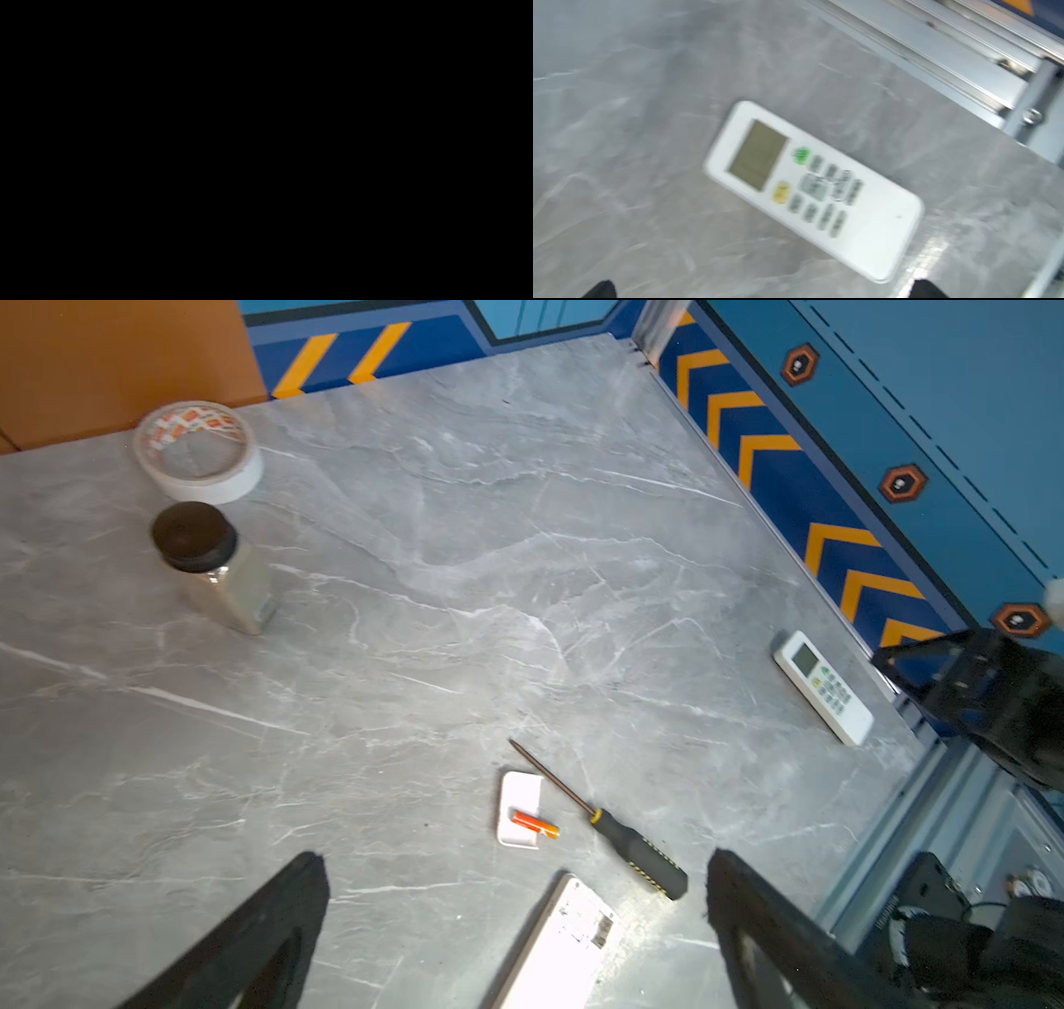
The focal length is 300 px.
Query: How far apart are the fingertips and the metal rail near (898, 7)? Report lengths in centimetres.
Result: Close to 21.7 cm.
